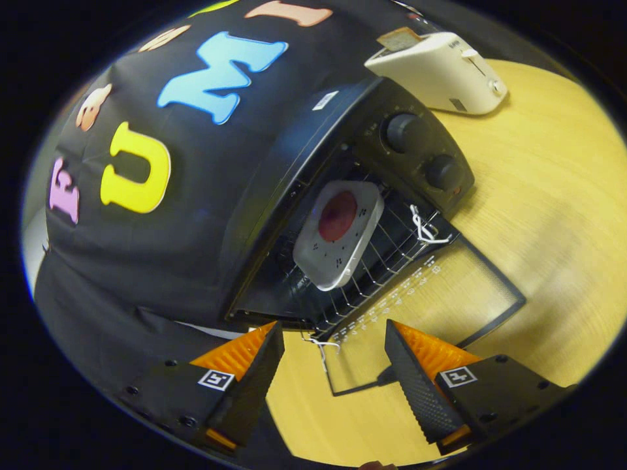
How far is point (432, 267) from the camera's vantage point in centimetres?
21.4

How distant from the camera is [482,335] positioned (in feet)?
0.422

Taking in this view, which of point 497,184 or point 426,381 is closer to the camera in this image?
point 426,381

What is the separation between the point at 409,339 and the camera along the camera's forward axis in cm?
10.3

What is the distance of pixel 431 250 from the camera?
0.190 metres

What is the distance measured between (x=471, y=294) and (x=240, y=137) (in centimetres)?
58.6

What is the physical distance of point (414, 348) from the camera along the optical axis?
92 mm

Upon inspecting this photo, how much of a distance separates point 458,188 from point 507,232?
0.080 meters

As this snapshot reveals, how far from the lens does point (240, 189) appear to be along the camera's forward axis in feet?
1.761

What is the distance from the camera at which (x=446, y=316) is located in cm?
17.3

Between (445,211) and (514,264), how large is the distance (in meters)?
0.101

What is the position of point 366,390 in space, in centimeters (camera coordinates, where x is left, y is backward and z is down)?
(-6.1, -19.3, 23.3)

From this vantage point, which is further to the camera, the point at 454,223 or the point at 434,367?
the point at 454,223

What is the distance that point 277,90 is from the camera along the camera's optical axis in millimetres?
407

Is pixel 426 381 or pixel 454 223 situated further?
pixel 454 223

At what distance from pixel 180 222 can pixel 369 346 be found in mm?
594

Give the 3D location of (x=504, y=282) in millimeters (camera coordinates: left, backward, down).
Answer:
(-183, -133, 54)
